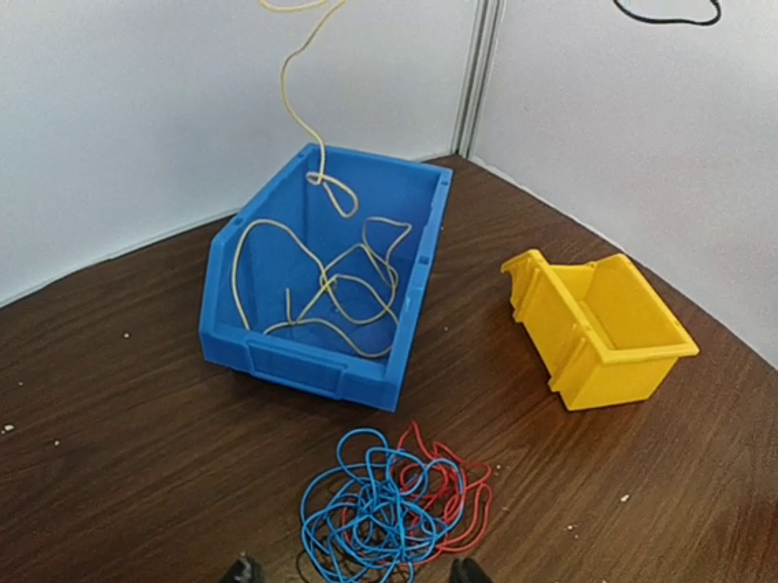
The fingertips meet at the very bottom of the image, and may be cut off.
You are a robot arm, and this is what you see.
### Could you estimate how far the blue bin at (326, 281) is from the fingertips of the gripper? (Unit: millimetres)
381

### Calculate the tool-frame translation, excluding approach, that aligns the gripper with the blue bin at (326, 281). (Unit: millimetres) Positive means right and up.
(-29, -45)

